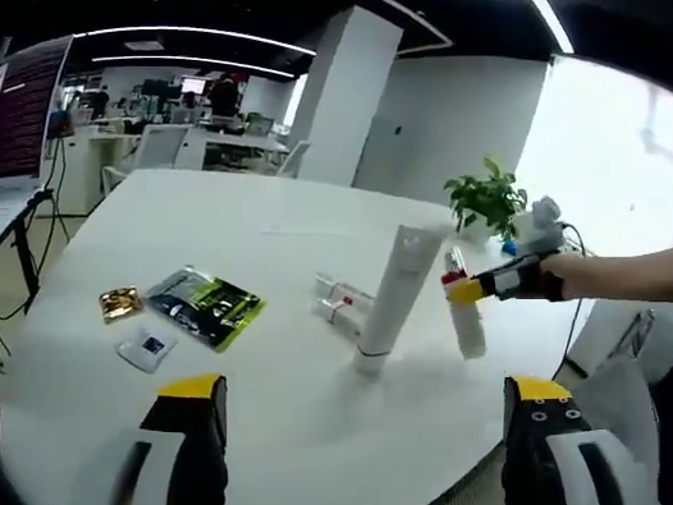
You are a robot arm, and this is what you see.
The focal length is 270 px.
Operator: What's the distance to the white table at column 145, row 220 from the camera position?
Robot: 507 millimeters
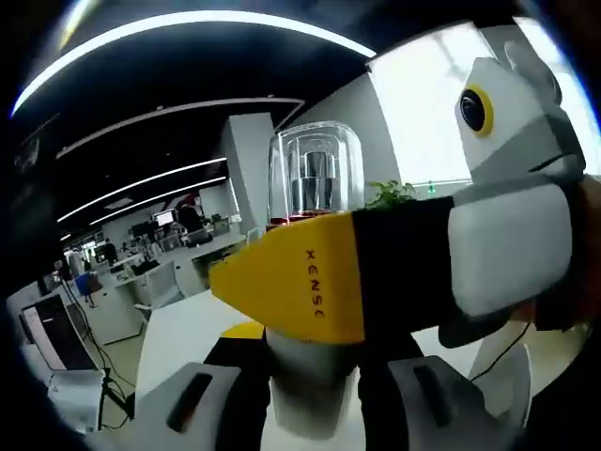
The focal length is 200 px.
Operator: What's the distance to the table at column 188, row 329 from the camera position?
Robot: 648 millimeters
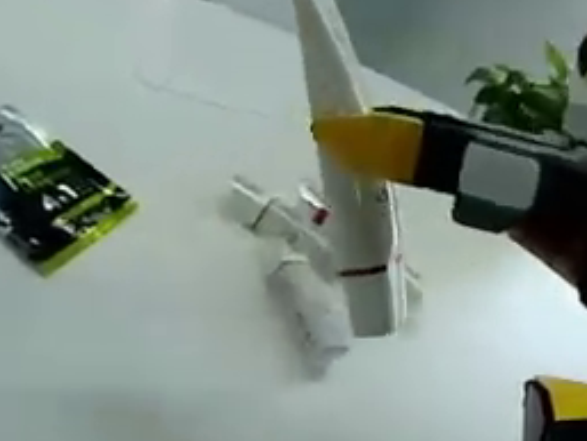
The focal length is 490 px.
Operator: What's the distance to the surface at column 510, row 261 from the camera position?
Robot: 746 millimeters
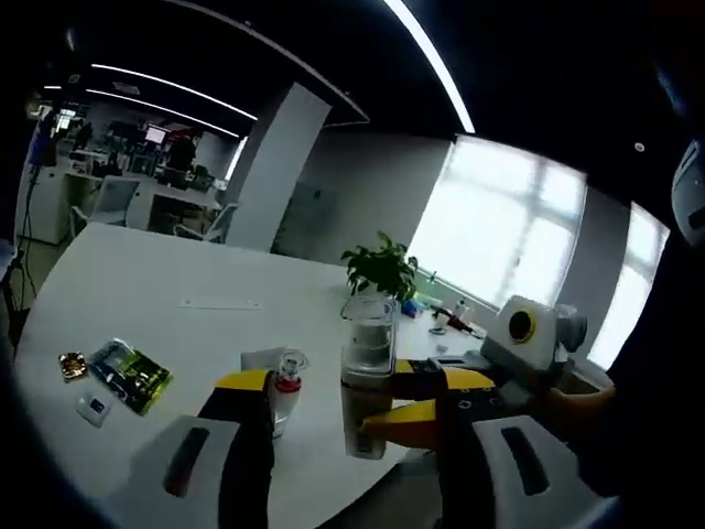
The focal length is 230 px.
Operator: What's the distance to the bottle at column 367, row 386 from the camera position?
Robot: 106 millimeters
